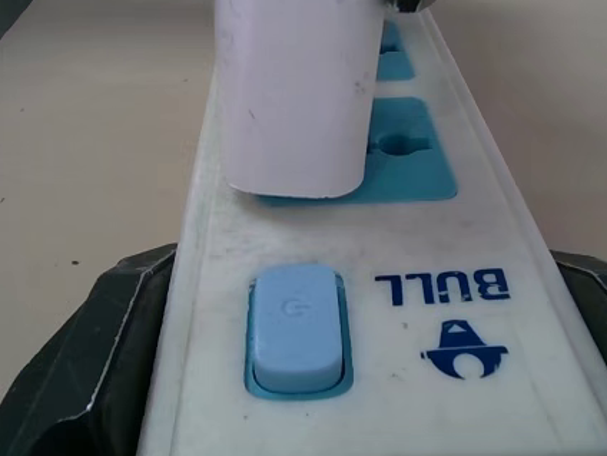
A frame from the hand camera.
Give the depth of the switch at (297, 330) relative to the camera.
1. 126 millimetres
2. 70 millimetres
2
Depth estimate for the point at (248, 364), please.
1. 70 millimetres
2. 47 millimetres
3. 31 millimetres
1
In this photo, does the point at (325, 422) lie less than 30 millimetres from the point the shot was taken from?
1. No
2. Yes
1
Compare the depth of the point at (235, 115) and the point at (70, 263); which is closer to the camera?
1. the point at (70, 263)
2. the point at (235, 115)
2
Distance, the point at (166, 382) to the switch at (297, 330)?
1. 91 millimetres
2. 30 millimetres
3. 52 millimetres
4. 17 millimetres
4
